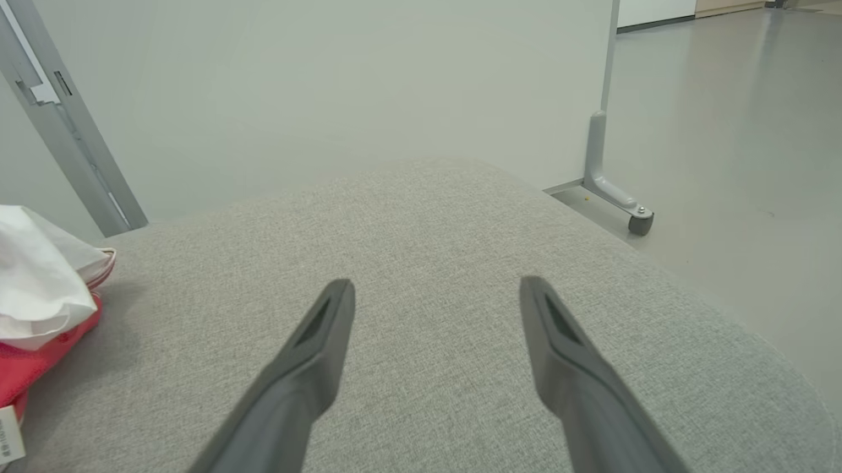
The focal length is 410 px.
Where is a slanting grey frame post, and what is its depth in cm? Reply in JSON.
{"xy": [60, 116], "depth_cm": 60.4}
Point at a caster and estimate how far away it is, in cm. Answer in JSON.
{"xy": [638, 223], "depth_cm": 97.0}
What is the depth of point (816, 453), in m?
0.19
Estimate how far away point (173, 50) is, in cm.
61.9
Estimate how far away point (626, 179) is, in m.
1.25
